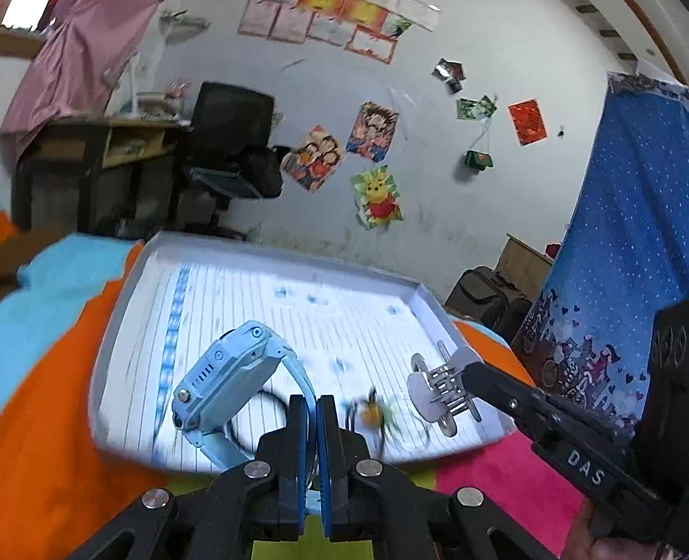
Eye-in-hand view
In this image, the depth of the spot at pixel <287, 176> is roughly 74.6 in.
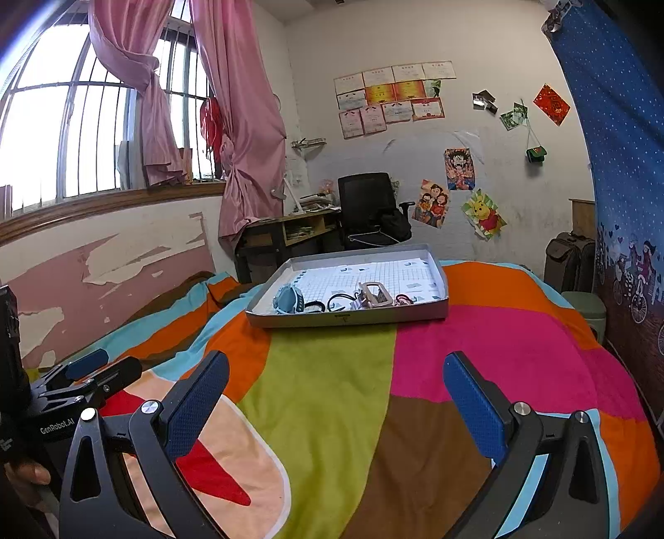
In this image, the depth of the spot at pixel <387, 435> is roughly 9.3 in.
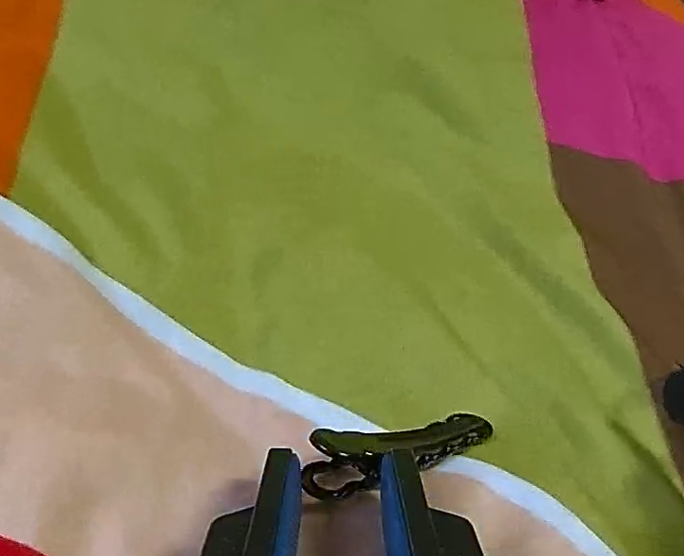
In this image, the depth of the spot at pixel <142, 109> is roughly 7.4 in.
